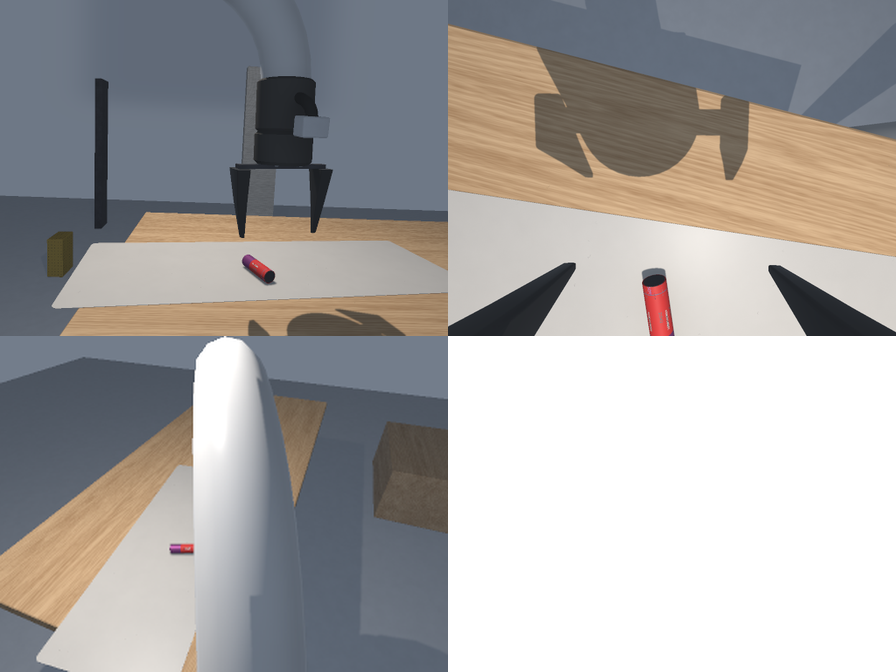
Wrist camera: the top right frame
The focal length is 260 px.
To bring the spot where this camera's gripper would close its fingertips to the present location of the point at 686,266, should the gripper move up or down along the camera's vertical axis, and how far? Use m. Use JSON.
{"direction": "down", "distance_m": 0.037}

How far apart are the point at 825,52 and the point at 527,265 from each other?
1254 millimetres

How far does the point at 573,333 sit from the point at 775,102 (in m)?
1.079

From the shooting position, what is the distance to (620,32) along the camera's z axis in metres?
1.075

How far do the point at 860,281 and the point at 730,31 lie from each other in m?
1.068

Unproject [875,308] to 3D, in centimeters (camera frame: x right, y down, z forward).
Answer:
(18.2, 12.6, 23.3)

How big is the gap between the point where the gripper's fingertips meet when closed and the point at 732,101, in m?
0.148

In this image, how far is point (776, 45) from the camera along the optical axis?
106.6 centimetres

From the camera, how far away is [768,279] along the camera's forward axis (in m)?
0.232

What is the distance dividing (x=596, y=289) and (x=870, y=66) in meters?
1.321

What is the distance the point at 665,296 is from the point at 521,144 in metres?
0.181

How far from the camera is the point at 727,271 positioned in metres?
0.233

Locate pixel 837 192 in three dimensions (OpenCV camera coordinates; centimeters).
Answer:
(14.4, 2.1, 22.6)

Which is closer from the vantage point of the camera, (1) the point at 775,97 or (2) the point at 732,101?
(2) the point at 732,101

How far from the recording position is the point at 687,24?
1.067m

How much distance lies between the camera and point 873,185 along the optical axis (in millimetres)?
225

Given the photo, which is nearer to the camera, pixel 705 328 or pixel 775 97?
pixel 705 328

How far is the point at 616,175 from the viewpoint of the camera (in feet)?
0.750

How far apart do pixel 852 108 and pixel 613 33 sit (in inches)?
40.90

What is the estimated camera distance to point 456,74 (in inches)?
8.85

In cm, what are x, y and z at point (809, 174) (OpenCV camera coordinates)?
(11.9, 0.5, 22.5)

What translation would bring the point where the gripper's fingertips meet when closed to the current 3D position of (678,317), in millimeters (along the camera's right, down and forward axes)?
(6, 85, 101)

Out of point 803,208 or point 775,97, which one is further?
point 775,97

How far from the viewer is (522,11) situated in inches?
42.38
